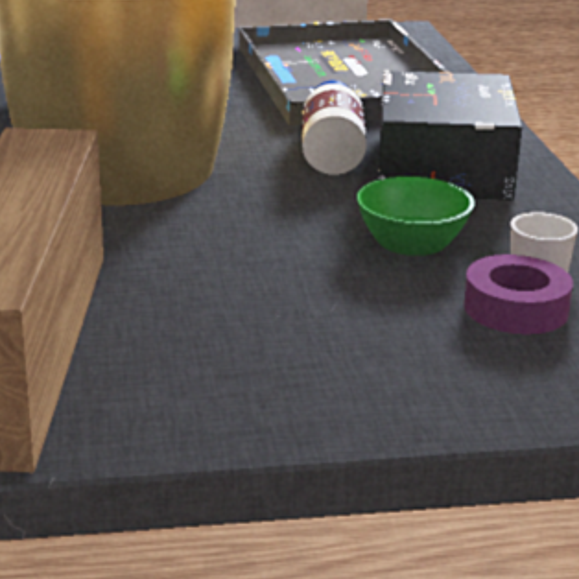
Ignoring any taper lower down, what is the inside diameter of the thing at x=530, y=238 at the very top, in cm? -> Approximately 3.3 centimeters.
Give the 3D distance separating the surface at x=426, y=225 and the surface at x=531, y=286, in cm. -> Approximately 6.9 centimeters.
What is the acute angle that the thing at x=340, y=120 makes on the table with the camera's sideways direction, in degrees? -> Approximately 89 deg.
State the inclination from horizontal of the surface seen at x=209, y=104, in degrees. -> Approximately 83 deg.
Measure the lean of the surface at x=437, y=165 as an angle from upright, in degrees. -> Approximately 0 deg.
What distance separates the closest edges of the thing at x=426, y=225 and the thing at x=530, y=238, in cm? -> Approximately 2.5 centimeters.
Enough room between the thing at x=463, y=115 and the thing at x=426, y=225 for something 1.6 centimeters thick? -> Yes.
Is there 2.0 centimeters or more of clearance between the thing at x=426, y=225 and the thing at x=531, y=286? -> Yes.
